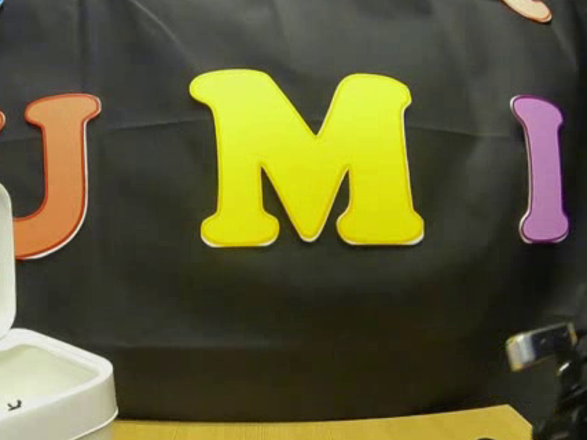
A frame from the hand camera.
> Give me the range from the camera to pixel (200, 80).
Approximately 67.0 cm
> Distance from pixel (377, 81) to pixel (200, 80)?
Approximately 29.1 cm
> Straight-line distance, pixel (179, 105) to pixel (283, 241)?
Approximately 28.9 cm
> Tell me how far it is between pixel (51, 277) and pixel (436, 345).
Approximately 67.4 cm
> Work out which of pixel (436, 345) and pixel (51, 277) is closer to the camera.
Pixel (51, 277)
